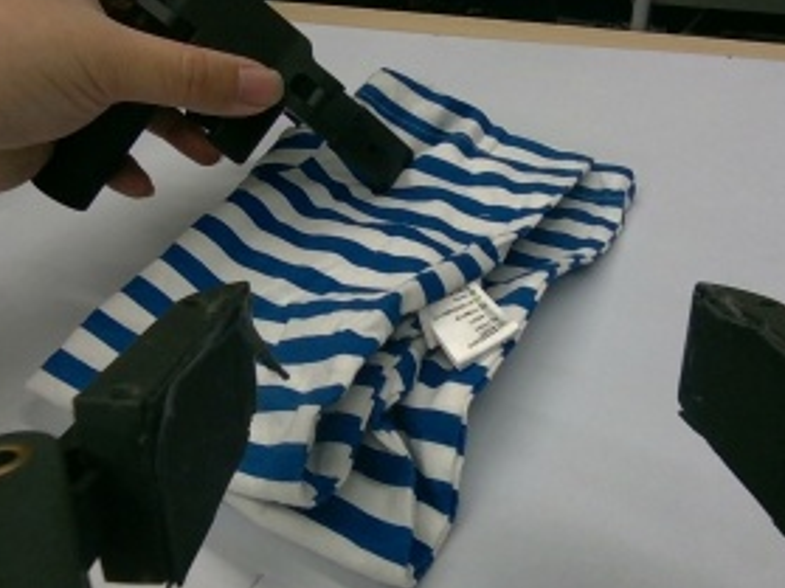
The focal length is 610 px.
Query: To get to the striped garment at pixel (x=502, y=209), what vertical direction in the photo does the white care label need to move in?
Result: up
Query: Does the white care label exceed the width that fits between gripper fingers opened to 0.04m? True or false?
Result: false
